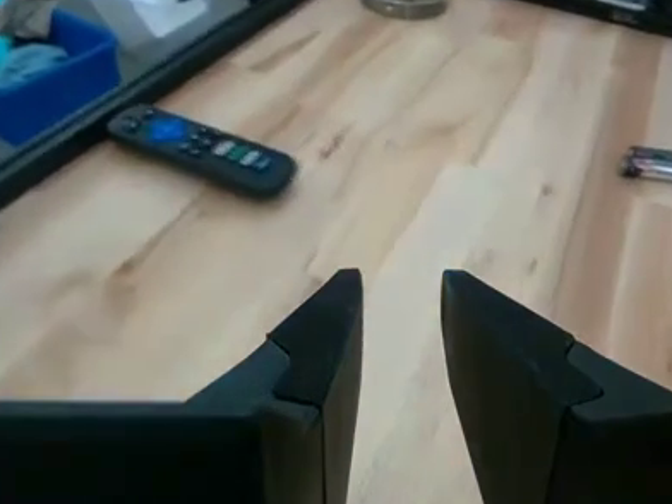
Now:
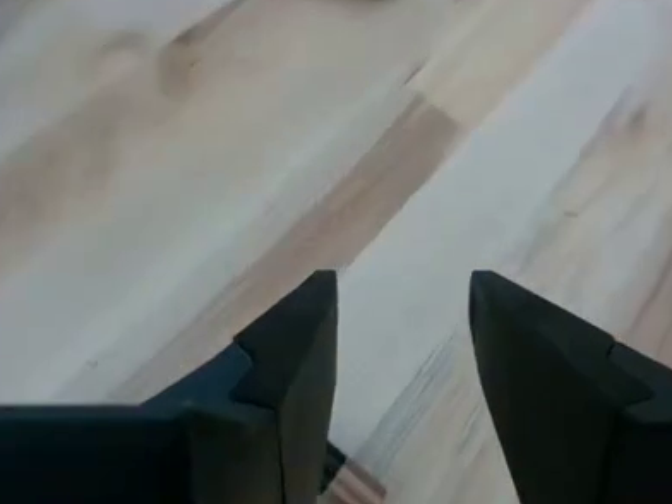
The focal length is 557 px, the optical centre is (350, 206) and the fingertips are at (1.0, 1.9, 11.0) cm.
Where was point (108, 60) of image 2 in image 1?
[63, 298]
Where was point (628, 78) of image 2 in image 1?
[476, 230]
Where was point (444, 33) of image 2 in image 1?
[328, 226]
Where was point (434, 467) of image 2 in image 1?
out of view
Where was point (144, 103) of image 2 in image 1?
[96, 327]
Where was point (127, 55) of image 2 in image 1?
[79, 291]
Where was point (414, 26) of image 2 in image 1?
[303, 225]
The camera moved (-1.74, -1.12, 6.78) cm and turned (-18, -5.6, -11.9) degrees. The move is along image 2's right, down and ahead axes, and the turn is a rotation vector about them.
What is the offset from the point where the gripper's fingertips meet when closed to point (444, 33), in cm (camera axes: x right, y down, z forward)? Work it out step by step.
Match in image 1: (328, 226)
Lens distortion: small
Without the rotation = (328, 226) rotated by (18, 5.6, 11.9) degrees = (398, 49)
Parallax in x = 398 - 444 = -46 px
Pixels from centre = 398 - 350 = 48 px
Depth = (focal length × move right - pixels from centre × move ahead) / parallax = (557 × (-1.74) - 48 × 6.78) / (-46) = (-969.18 - 325.44) / (-46) = -1294.62 / (-46) = 28.1 cm
Right of the camera = (x - centre x) × depth / focal length = (444 - 350) × 28.1 / 557 = 4.7 cm
Down from the camera = (y - centre y) × depth / focal length = (33 - 206) × 28.1 / 557 = -8.7 cm
Offset = (right, down, depth) - fingertips = (4.7, -8.7, 28.1) - (1.0, 1.9, 11.0) = (3.7, -10.6, 17.1) cm
Is that point where the fingertips would close? no
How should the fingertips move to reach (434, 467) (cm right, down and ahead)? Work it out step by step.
Match in image 1: out of view, so can't triangulate
Depth ≈ 18.9 cm
Right of the camera = (x - centre x) × depth / focal length = (434 - 350) × 18.9 / 557 = 2.9 cm
Down from the camera = (y - centre y) × depth / focal length = (467 - 206) × 18.9 / 557 = 8.9 cm
Offset = (right, down, depth) - fingertips = (2.9, 8.9, 18.9) - (1.0, 1.9, 11.0) = (1.9, 7.0, 7.9) cm
Is that point where the fingertips would close? no
